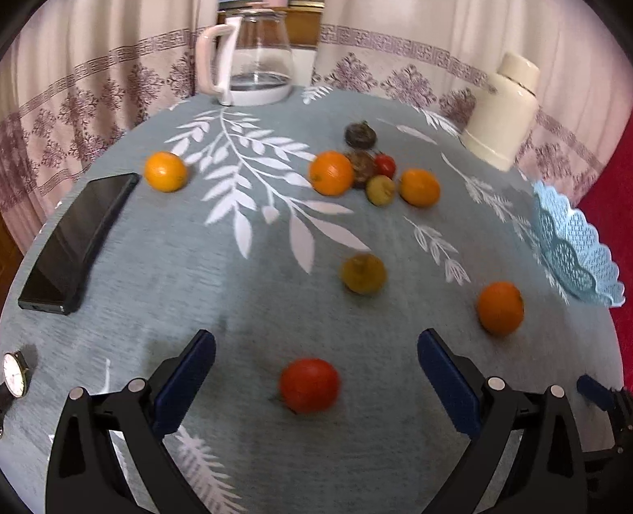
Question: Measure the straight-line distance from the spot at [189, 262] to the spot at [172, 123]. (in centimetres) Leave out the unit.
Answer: 28.5

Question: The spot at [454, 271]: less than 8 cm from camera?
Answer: nope

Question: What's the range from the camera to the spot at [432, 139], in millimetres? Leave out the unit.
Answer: 366

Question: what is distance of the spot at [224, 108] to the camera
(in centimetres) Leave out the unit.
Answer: 35.7

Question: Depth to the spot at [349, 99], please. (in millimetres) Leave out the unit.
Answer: 439

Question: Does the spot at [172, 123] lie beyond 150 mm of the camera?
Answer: yep

